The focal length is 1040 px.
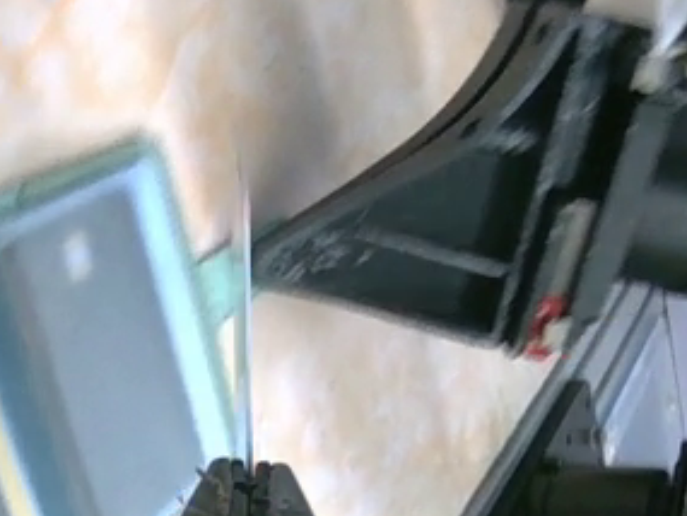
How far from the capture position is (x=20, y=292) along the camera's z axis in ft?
0.83

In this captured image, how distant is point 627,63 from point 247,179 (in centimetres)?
12.1

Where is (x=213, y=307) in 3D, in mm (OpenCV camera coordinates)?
(-41, 15, 320)

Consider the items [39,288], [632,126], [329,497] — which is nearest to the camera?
[39,288]

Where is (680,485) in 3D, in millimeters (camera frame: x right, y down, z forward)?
(156, 107, 493)

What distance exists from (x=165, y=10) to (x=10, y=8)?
62 millimetres

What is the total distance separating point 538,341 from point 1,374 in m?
0.16

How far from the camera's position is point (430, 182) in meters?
0.32

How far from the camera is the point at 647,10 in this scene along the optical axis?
30.9 centimetres

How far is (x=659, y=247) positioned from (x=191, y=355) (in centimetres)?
14.4

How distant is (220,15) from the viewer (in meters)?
0.34

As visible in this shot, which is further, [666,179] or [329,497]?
[329,497]

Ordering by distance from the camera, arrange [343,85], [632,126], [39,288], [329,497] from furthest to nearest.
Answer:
[343,85], [329,497], [632,126], [39,288]

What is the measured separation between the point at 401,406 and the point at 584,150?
155 mm

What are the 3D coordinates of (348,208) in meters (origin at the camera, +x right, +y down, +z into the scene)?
(0.001, -0.015, 0.322)

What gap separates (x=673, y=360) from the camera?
826mm

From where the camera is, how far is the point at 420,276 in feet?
1.09

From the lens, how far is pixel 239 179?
1.112 feet

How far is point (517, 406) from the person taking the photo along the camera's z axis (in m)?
0.54

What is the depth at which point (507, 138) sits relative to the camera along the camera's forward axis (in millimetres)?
311

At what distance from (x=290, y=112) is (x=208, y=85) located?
0.05m

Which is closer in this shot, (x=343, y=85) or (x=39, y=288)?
(x=39, y=288)
